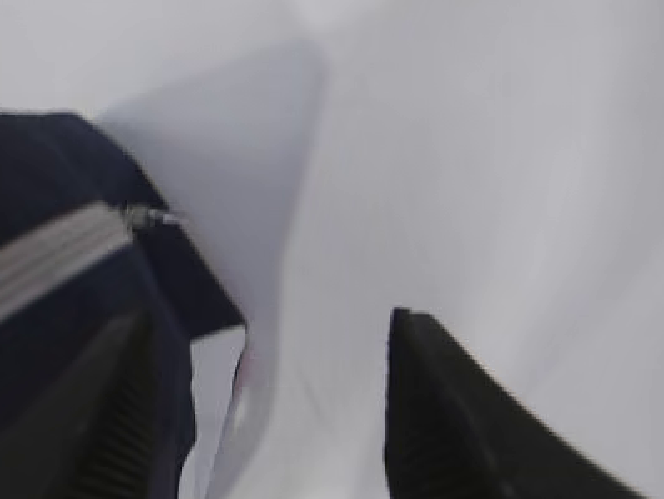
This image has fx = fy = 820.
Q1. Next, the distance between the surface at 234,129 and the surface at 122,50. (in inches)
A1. 2.8 inches

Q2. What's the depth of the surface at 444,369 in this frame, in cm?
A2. 10.2 centimetres

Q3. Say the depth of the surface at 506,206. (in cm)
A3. 37.0 centimetres

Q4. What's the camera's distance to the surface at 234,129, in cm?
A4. 38.5 centimetres

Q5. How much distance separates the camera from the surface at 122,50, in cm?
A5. 39.3 centimetres

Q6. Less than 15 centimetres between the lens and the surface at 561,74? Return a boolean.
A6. False

